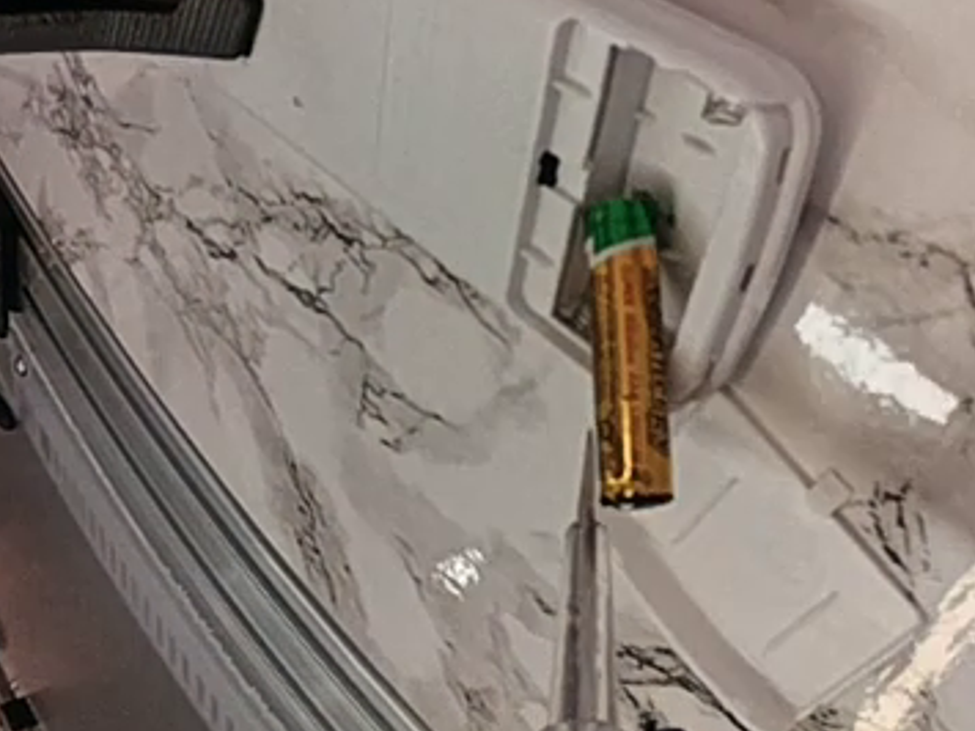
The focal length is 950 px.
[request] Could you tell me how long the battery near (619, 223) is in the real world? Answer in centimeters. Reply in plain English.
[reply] Around 4.2 centimeters, longest side.
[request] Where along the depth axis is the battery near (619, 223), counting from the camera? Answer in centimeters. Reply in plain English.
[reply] I'd estimate 12.9 centimeters.
